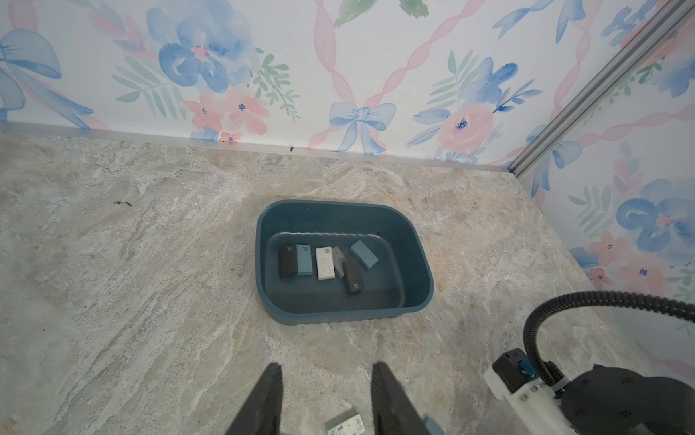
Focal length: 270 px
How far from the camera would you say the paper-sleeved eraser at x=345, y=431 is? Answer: 298 millimetres.
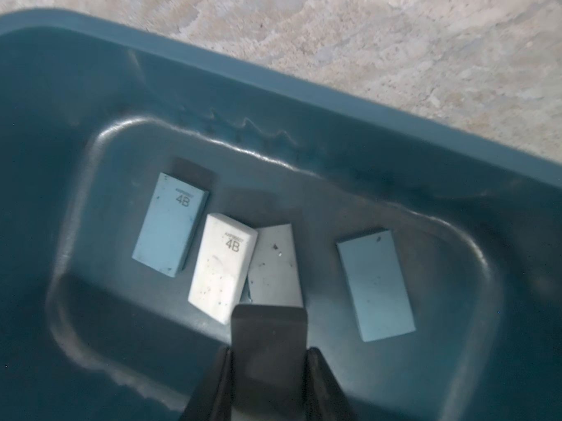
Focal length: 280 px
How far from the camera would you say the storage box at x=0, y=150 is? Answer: 109 millimetres.
